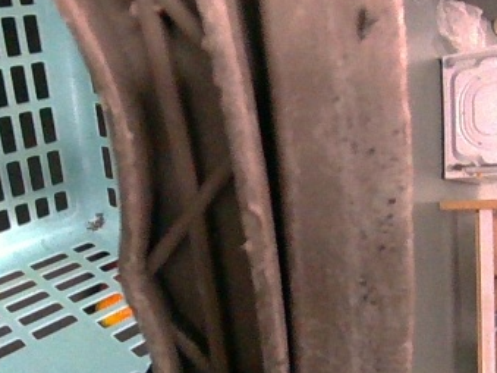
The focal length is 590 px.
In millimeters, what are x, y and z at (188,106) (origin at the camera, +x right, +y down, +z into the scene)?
(-8, -10, 74)

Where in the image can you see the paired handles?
(306, 190)

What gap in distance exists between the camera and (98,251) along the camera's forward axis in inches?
13.21

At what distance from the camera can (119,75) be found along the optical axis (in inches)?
2.88

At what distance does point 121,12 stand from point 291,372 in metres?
0.05

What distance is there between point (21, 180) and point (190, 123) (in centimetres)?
29.7

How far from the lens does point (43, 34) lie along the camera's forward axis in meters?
0.33

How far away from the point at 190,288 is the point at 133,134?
0.02m

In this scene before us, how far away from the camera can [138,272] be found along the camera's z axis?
7.4cm

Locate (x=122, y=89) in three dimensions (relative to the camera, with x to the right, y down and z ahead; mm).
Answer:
(-16, -12, 73)

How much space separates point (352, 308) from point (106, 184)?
12.16 inches

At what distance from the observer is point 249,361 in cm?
7.0

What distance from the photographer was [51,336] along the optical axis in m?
0.27

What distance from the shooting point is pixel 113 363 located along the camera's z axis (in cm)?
25.9

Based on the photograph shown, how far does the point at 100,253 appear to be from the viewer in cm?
33.5

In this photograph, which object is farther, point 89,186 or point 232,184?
point 89,186
